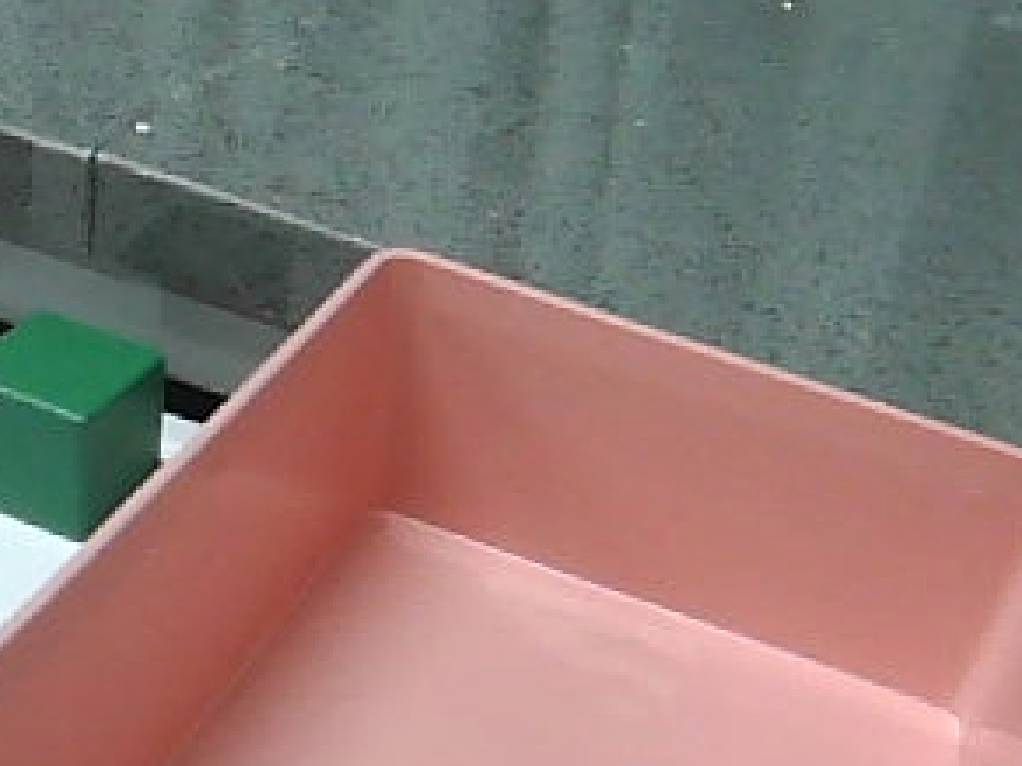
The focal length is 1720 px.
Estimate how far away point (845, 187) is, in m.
0.698
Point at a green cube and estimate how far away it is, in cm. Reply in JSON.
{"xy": [57, 407], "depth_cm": 54.5}
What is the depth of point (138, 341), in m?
0.583
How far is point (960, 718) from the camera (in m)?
0.567
